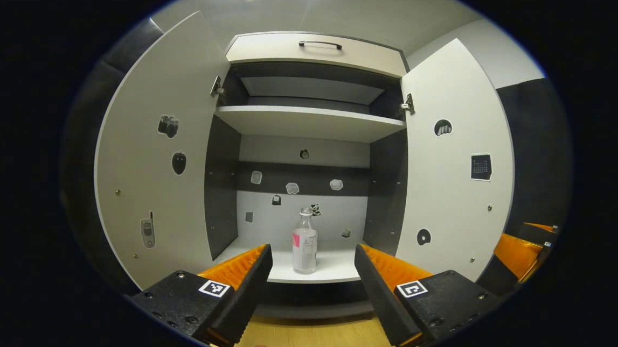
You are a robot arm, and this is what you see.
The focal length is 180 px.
(1) Give me the range from the camera to point column 198, row 179. No need to be exact.
Solution: 30cm
(2) Taking depth into account, what's the distance between point column 331, row 181 and point column 228, row 181? No need to be exact.
Solution: 35cm
(3) For this image, determine the depth of point column 347, row 68. No need to be exact.
Solution: 37cm
(4) How far do you reckon point column 347, row 68 is from point column 271, row 44? No need to be exact.
Solution: 22cm
(5) If I'm looking through this camera, how far away is point column 228, row 181? No need to be exact.
Solution: 50cm
(6) How long would a straight line from point column 334, row 83 to point column 352, row 169 be? No need to be exact.
Solution: 34cm
(7) Depth to point column 352, row 169, please. No need to be exact.
Solution: 60cm
